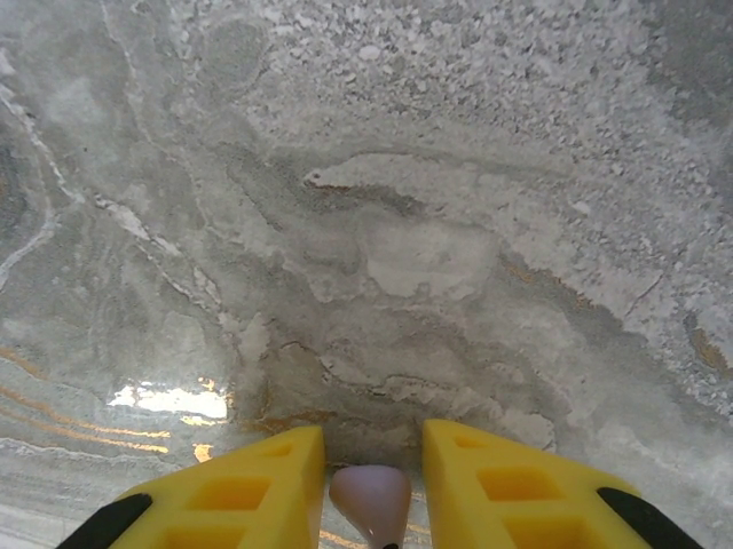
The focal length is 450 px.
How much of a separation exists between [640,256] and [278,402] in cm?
7.7

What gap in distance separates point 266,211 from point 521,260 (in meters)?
0.049

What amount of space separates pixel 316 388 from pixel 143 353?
0.035 metres

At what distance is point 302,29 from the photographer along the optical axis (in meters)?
0.076

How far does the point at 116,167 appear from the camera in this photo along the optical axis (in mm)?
80

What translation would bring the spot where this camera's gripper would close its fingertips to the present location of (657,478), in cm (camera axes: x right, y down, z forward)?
(6.3, 1.0, 0.4)

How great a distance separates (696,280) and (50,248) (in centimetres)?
12.5

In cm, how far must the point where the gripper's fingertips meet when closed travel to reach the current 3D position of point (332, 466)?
1.0

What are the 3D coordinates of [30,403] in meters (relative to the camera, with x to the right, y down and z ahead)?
(-0.068, 0.026, 0.089)

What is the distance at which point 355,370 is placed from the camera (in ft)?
0.295

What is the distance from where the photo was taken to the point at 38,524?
0.312 ft

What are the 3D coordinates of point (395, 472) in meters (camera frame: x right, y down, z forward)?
(0.006, 0.041, 0.091)

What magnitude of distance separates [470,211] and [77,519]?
0.105m

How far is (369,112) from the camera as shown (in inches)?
3.12

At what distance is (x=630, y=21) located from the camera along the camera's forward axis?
7.7 cm

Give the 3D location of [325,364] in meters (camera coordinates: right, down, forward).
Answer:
(-0.009, 0.018, 0.089)

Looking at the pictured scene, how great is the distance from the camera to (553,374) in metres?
0.092

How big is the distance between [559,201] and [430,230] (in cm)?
2.5

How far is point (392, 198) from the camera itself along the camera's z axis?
83 mm

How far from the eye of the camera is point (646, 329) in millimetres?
90

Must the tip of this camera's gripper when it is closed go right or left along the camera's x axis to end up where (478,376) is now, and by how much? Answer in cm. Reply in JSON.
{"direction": "right", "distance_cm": 2.1}
